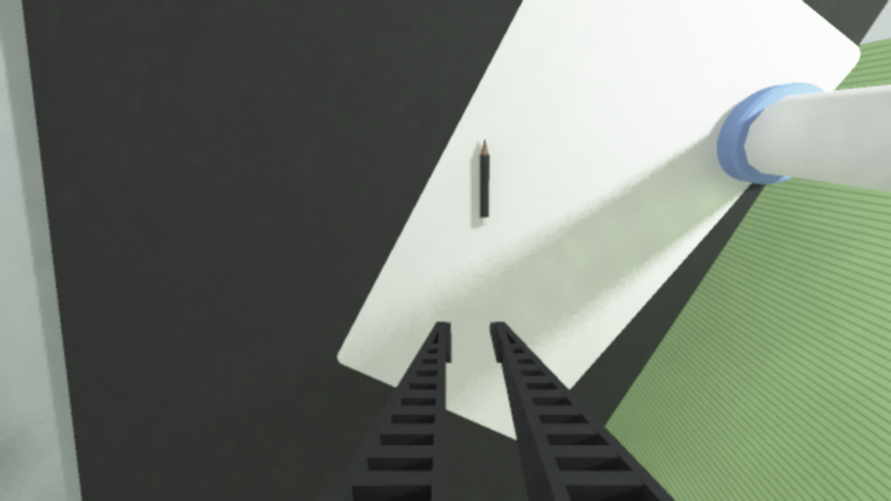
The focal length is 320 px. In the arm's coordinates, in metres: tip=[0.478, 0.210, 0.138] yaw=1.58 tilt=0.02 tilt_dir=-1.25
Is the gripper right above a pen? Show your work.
Pen: pixel (485, 185)
Spot straight below the gripper: (458, 206)
Offset right in the picture ~ 0.027 m
Offset up in the picture ~ 0.024 m
Picture right, in the arm's axes = (cos(yaw), sin(yaw)) = (cos(1.58), sin(1.58)) = (-0.009, 1.000)
Picture up, in the arm's axes = (-sin(yaw), cos(yaw)) = (-1.000, -0.009)
Move = offset right * picture right + offset up * picture up = 0.027 * (-0.009, 1.000) + 0.024 * (-1.000, -0.009) = (-0.024, 0.027) m
Goal = tip + move = (0.478, 0.210) + (-0.024, 0.027) = (0.454, 0.237) m
Distance to move = sqrt((-0.024)**2 + 0.027**2) = 0.036 m
Lined up (within 0.02 m)? 0.036 >= 0.02, so no
